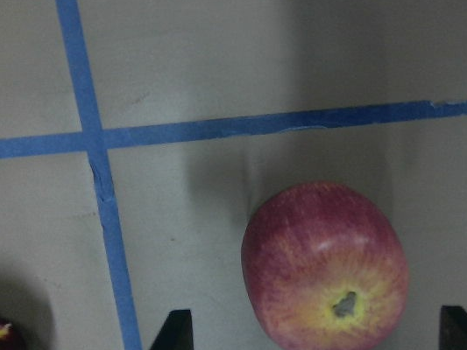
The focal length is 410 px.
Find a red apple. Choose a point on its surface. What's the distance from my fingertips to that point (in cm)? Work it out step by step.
Where the fingertips would meet: pixel (313, 316), depth: about 16.0 cm
Red apple: pixel (325, 268), depth: about 16.2 cm
Forward = object depth - fingertip depth = 16.2 - 16.0 = 0.2 cm
Right of the fingertips: about 0.5 cm
Down from the fingertips: about -1.9 cm
Straight-line distance = sqrt(forward^2 + right^2 + down^2) = sqrt(0.2^2 + 0.5^2 + (-1.9)^2) = 2.0 cm
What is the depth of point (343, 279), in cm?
16.4
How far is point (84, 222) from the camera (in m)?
0.214
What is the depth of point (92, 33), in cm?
19.3
